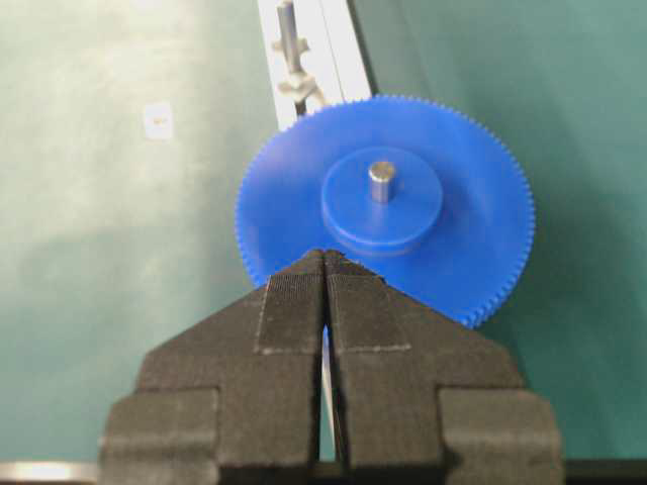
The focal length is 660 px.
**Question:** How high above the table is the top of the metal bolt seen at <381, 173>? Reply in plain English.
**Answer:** The top of the metal bolt seen at <381, 173> is 75 mm above the table.

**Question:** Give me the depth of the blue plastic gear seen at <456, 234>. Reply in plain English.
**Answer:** Along the camera's viewing axis, the blue plastic gear seen at <456, 234> is 313 mm out.

